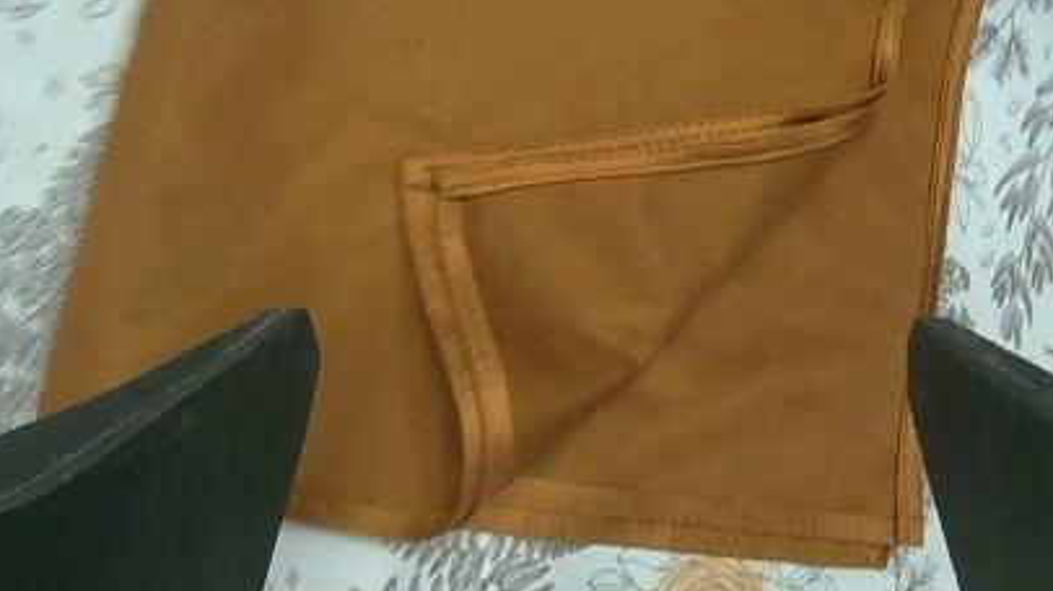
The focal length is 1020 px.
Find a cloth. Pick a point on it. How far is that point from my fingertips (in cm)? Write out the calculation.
Where the fingertips would meet: at (608, 337), depth ≈ 14.9 cm
Cloth: at (548, 63), depth ≈ 29.9 cm
Forward = object depth - fingertip depth = 29.9 - 14.9 = 15.0 cm
Right of the fingertips ≈ -1.9 cm
Down from the fingertips ≈ -6.2 cm
Distance = sqrt(forward^2 + right^2 + down^2) = sqrt(15.0^2 + (-1.9)^2 + (-6.2)^2) = 16.3 cm
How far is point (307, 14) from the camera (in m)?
0.274
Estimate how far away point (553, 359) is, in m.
0.290
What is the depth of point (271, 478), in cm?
13.3
